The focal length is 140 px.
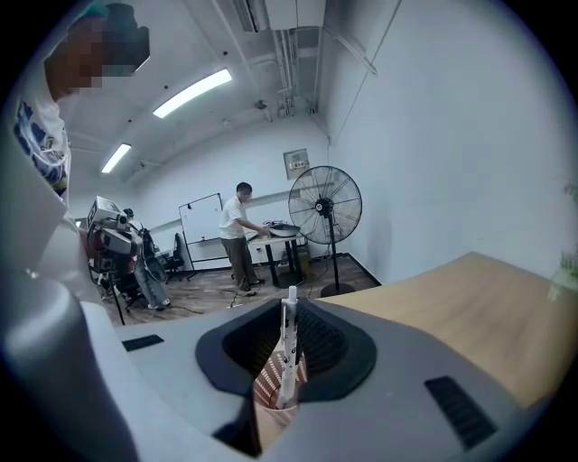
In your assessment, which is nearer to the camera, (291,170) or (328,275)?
(328,275)

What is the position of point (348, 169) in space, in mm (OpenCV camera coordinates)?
(860, -906, 1818)

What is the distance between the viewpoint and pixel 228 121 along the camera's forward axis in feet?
6.763

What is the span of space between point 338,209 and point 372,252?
2.530 feet

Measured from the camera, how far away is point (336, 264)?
1452 millimetres

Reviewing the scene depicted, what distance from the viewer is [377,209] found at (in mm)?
1287

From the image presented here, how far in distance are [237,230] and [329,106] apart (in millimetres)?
2516

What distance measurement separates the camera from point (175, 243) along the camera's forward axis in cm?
288.2

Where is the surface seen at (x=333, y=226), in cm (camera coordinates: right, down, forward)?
(45.9, -4.8, 138.5)

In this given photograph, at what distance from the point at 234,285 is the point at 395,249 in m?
2.368

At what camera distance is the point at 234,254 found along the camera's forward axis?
187.1 cm

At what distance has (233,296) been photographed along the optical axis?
184.6 centimetres

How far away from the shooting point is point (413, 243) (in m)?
0.810

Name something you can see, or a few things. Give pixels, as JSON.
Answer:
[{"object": "pen", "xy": [287, 359]}]

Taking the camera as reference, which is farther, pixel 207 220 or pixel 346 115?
pixel 207 220

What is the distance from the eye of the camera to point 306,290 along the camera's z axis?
1.751 m

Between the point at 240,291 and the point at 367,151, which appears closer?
the point at 367,151

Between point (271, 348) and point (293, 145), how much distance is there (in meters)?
2.962
